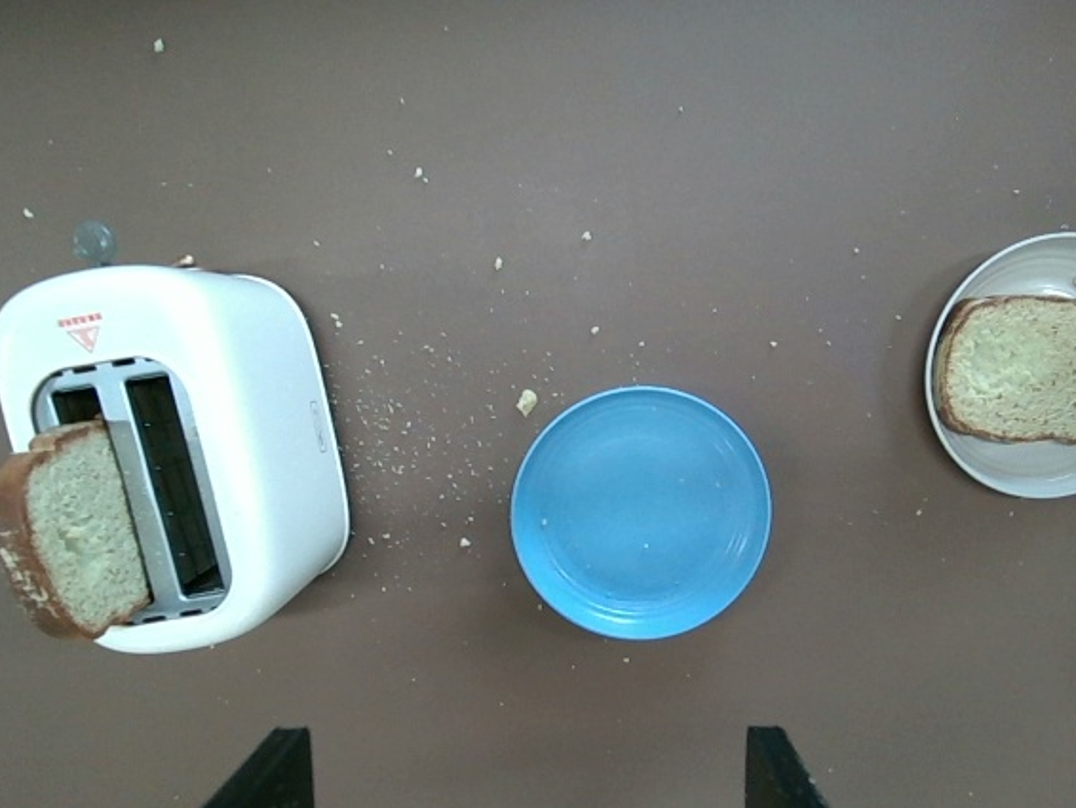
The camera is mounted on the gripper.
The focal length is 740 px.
How wide is the blue plate located at <641, 493> from the gripper's point of view?
About 19.8 centimeters
From this vantage point, how far off is the toaster located at <194, 362>?
About 40.0 centimeters
